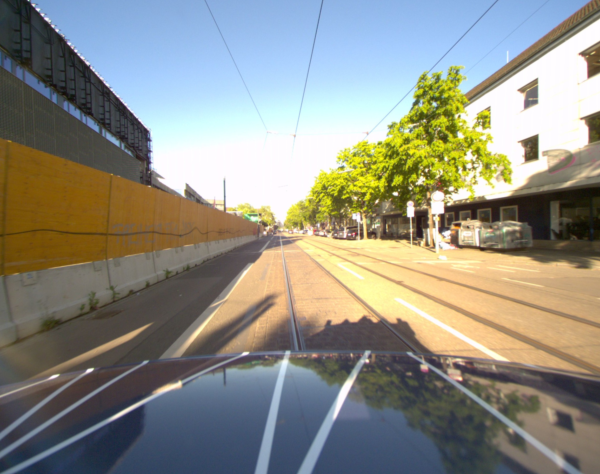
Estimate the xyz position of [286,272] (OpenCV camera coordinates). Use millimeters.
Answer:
(-574, 1394, 9221)

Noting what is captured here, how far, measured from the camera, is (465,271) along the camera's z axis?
8.59 m

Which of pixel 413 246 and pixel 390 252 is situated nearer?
pixel 390 252

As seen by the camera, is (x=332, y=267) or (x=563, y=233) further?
(x=563, y=233)

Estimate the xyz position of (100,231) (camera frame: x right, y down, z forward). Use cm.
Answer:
(-452, -12, 511)

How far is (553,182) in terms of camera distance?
13707mm

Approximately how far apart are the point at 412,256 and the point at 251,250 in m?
11.9

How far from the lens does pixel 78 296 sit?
4.54m

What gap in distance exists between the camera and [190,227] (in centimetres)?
1046

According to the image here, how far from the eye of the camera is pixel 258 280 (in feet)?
25.8

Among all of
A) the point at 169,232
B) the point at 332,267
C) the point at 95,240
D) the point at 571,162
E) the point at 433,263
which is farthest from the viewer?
the point at 571,162

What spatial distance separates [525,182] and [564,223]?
2.99m

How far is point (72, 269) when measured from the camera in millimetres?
4466

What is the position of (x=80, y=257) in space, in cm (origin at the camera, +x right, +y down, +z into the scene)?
(-454, 42, 466)

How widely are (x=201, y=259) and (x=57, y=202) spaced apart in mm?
7905

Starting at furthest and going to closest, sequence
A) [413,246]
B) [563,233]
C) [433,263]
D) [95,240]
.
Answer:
[413,246]
[563,233]
[433,263]
[95,240]

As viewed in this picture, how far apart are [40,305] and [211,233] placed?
10332 mm

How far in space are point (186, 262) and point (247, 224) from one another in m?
19.6

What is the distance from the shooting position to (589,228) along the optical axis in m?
12.4

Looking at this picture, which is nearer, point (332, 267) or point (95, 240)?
point (95, 240)

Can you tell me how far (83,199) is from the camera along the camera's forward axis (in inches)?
181

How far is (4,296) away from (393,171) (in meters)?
17.5

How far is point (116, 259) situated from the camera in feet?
18.7
